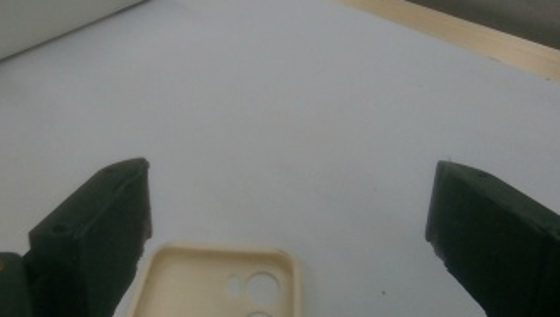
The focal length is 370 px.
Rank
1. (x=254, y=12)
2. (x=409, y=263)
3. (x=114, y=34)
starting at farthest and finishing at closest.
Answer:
(x=254, y=12) > (x=114, y=34) > (x=409, y=263)

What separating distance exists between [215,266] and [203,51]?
0.703 feet

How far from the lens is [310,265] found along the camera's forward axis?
20.2 cm

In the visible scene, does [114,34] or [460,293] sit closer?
[460,293]

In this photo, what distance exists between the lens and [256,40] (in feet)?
1.16

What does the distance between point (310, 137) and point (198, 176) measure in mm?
84

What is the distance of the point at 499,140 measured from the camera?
0.27m

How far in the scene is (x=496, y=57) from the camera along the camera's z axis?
0.37 m

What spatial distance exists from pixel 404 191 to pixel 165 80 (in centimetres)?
20.7

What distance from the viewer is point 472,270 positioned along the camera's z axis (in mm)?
85

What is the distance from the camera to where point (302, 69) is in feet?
1.06

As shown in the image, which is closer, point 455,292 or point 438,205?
point 438,205

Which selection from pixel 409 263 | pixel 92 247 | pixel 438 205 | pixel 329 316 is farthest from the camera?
pixel 409 263

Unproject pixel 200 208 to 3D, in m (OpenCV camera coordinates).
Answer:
(-0.049, 0.031, 0.225)

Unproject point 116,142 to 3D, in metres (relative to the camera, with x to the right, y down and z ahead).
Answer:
(-0.119, -0.012, 0.260)

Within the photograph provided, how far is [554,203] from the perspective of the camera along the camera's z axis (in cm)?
23.1

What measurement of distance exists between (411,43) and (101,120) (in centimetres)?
28.2

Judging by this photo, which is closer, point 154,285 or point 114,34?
point 154,285

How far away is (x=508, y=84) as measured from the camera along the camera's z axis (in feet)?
1.02

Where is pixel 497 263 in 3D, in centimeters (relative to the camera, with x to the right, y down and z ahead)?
(4.4, 2.1, 7.7)

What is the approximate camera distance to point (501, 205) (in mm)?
76

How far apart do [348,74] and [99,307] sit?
28.5cm

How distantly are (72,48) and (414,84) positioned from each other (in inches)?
12.29
